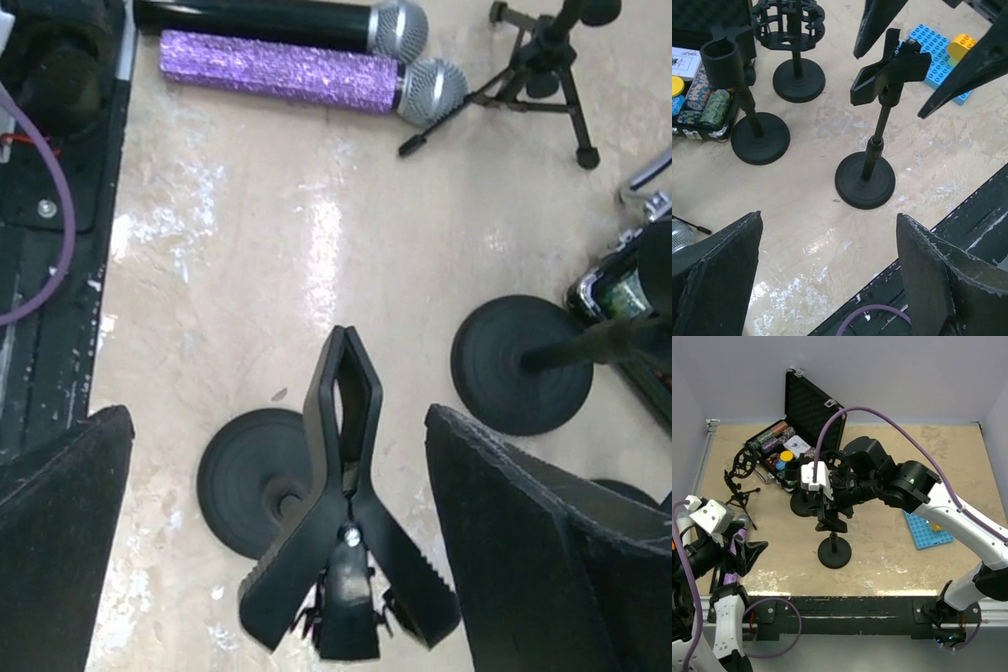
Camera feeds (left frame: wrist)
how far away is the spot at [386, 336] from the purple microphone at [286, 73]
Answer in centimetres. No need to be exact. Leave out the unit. 22
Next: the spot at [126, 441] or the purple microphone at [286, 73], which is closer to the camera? spot at [126, 441]
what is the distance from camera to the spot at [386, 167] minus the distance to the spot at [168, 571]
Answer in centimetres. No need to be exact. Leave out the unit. 8
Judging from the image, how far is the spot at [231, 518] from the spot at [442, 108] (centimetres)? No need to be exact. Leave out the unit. 35
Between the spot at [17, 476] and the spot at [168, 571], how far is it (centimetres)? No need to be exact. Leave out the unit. 37
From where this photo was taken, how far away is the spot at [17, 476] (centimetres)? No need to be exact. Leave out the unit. 10
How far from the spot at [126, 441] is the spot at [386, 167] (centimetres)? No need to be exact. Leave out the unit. 41
